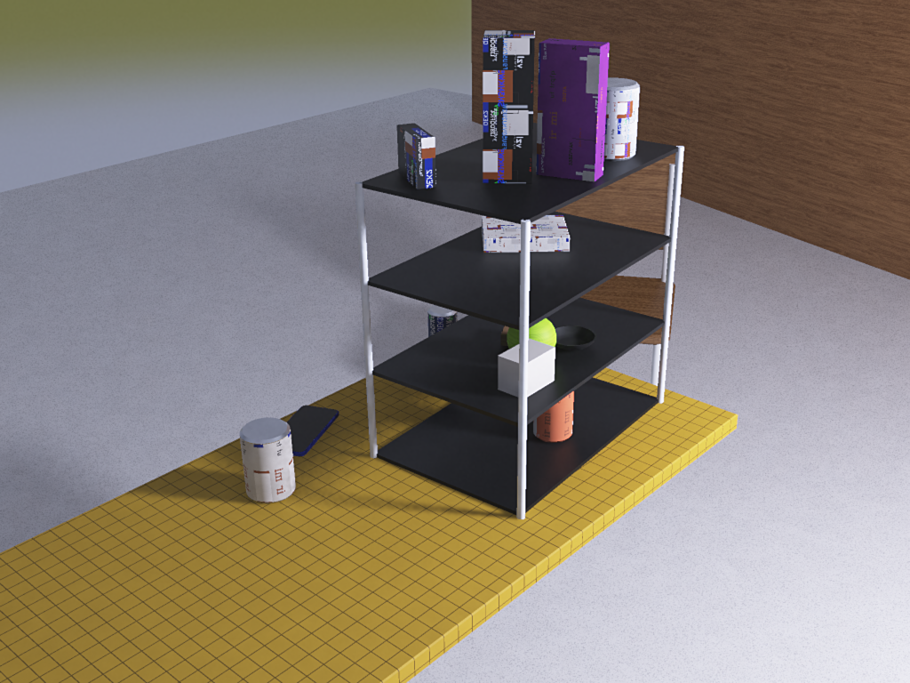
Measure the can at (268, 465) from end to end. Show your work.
Actual span ~ 12.5 cm
Endpoints: (263, 418), (272, 502)
Span in pixels = sqrt((272 - 263)**2 + (502 - 418)**2) = 84 px
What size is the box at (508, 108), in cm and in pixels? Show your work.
Actual span ~ 20.5 cm
Endpoints: (508, 30), (508, 182)
Span in pixels = 182 - 30 = 152 px
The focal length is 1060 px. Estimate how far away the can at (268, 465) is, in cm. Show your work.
Distance = focal length * actual span / span in pixels = 1060 * 12.5 / 84 = 157.7 cm
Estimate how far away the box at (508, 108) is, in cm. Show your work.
Distance = focal length * actual span / span in pixels = 1060 * 20.5 / 152 = 143.0 cm
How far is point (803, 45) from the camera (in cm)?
452.9
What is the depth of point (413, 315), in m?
4.11
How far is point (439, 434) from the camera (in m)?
1.74
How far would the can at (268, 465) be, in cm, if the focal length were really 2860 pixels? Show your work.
Distance = focal length * actual span / span in pixels = 2860 * 12.5 / 84 = 425.6 cm
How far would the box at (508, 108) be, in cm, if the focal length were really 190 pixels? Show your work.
Distance = focal length * actual span / span in pixels = 190 * 20.5 / 152 = 25.6 cm
